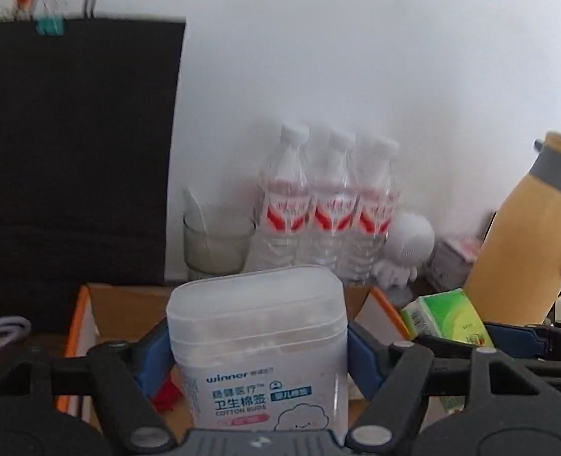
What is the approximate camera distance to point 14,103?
0.26 metres

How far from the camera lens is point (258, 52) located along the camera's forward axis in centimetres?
39.8

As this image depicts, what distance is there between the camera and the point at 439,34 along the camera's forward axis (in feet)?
1.45

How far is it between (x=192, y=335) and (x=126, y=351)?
0.071 feet

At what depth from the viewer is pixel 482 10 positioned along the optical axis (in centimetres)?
43.6

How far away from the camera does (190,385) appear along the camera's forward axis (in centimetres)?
11.5

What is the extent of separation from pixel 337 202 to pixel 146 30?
292 mm

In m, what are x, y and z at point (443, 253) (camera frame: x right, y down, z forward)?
(0.273, 0.042, 0.596)

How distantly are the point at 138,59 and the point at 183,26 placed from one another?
0.148 ft

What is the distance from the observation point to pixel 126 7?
13.06 inches

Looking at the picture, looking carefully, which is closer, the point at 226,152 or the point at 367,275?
the point at 226,152

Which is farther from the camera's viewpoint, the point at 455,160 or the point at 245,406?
the point at 455,160

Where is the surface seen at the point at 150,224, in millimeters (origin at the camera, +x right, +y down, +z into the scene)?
(-120, -3, 337)

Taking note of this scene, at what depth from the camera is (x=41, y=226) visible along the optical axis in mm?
310

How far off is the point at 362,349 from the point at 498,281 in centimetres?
41.9

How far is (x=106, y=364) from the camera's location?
0.277ft

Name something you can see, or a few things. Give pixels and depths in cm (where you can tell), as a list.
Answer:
- clear plastic cotton bud box (259,350)
- black paper bag (55,157): 28.7 cm
- green tissue pack (450,317): 18.1 cm

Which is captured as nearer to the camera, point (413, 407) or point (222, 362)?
point (413, 407)
